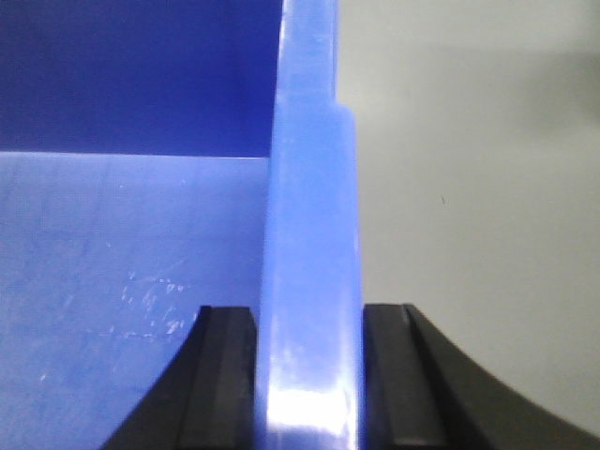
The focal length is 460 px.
camera to the spot at column 284, row 252 distance pls
I need it in m. No need to be exact.
Approximately 0.10 m.
Is the spot at column 85, row 309 less than 0.2 m out from the lens? Write 1 for yes and 0 for no.
0
If you measured from the camera, would the spot at column 364, row 435 or the spot at column 165, row 225 be closer?
The spot at column 364, row 435.
Is the camera more than 0.2 m away from the spot at column 379, row 434? Write 1 for yes and 0 for no.
0
Which of the spot at column 416, row 351 and the spot at column 85, row 402 is at the front, depth-wise?
The spot at column 416, row 351.
what's the real distance the spot at column 416, row 351 to the spot at column 85, row 309
I need it in m. No need to be exact.
Approximately 0.24 m.
